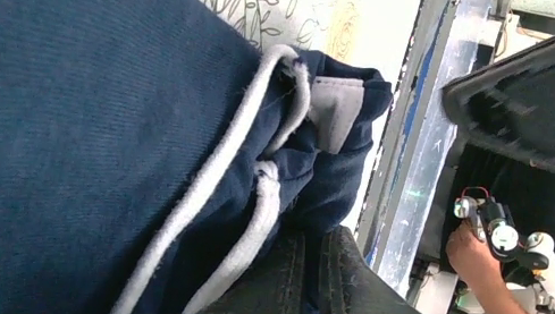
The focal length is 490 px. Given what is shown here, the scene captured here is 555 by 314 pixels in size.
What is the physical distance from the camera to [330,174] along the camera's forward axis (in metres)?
0.131

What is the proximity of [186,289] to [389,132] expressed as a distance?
20.9 cm

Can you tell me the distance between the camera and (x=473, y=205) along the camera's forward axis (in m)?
0.903

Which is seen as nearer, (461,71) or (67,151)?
(67,151)

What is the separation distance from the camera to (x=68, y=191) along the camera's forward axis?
6.6 centimetres

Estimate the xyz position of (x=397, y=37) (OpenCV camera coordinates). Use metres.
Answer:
(0.059, -0.058, 0.236)

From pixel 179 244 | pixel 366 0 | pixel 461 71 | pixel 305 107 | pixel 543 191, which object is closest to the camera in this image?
pixel 179 244

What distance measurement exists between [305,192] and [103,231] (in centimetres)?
6.6

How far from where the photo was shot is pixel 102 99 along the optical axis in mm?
66

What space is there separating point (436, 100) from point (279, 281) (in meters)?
0.361

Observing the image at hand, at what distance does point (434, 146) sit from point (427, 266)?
51.8cm

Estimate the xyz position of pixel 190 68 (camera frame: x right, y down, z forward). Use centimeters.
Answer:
(-1.4, -1.4, 8.2)

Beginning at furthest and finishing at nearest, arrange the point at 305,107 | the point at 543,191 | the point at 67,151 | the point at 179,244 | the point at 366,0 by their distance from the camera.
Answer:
the point at 543,191 > the point at 366,0 > the point at 305,107 > the point at 179,244 > the point at 67,151

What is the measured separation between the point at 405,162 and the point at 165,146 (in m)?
0.296

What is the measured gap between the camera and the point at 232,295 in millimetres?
89

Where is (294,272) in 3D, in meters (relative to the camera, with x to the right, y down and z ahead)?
(0.004, 0.024, 0.100)

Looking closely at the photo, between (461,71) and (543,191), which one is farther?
(543,191)

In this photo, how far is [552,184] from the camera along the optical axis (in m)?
0.889

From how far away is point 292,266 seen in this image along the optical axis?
0.337ft

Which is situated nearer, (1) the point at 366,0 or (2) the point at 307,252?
(2) the point at 307,252

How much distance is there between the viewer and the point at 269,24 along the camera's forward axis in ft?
0.374

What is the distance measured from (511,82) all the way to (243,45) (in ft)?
0.189

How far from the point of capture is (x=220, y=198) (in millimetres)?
95
